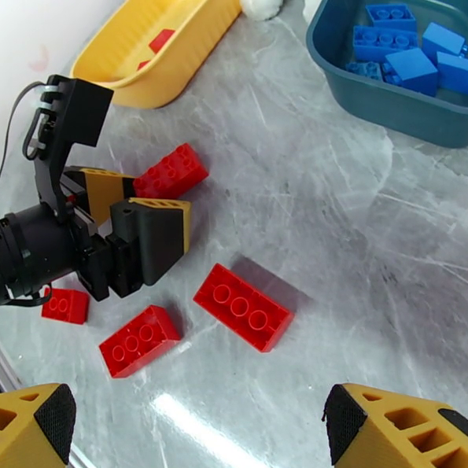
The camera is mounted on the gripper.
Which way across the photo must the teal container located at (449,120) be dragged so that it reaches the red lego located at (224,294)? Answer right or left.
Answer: left
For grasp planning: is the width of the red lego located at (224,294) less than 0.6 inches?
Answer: no
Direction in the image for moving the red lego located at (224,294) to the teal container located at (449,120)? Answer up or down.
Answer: up
